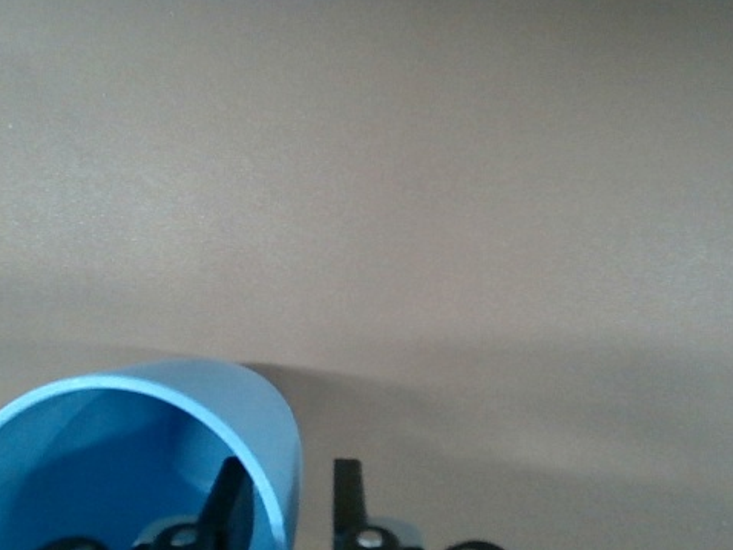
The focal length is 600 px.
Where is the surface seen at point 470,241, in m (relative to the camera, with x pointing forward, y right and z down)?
(0.231, 0.040, -0.013)

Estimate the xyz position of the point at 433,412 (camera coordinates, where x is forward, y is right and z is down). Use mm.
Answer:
(231, 26, 54)

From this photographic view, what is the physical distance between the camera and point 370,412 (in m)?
0.231

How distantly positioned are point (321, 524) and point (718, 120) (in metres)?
0.218

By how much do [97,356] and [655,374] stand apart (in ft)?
0.716

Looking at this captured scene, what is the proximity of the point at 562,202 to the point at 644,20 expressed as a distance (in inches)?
3.00

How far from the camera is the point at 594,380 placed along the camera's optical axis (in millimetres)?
231

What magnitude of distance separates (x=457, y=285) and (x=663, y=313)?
0.258 ft

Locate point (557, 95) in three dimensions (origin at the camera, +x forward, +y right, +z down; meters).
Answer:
(0.231, 0.073, -0.069)

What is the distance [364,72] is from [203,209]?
0.083 metres

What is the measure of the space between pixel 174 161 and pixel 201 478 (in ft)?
0.413

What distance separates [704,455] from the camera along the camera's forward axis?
231 mm

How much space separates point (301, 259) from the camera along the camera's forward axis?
231 mm

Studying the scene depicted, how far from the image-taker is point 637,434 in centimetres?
23.1

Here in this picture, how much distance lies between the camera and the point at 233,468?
14.8cm

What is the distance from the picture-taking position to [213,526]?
12.2cm

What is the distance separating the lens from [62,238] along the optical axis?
0.761 ft

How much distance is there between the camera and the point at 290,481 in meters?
0.147
